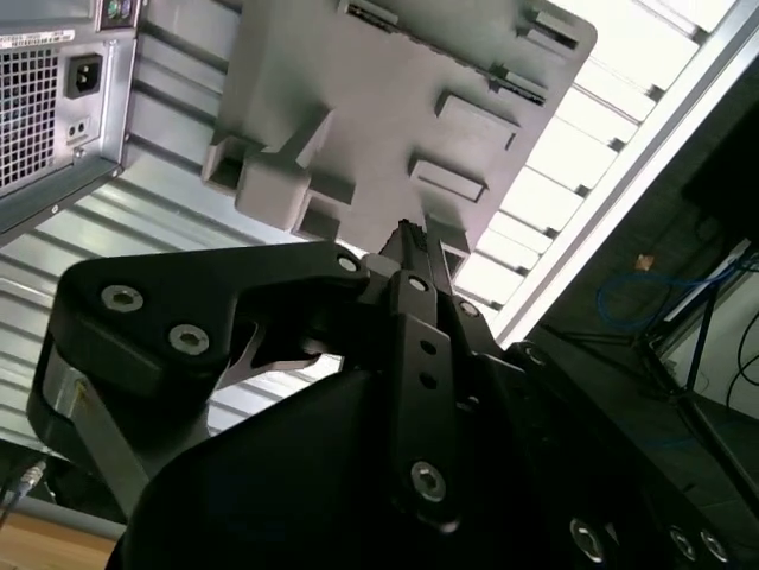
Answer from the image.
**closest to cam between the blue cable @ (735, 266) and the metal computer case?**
Going with the metal computer case.

